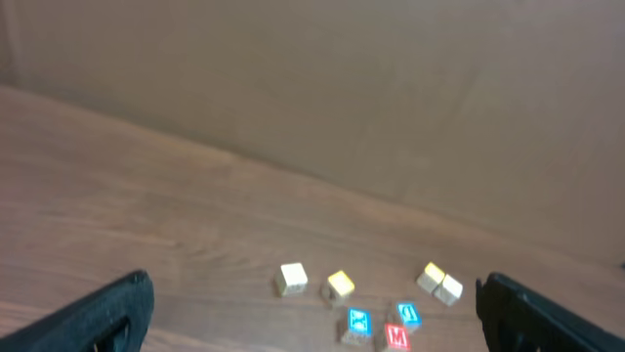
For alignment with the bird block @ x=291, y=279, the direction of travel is left.
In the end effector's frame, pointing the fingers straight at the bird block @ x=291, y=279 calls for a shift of 2.9 cm left and 23.1 cm down.
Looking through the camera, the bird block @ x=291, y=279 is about 41.6 cm away.
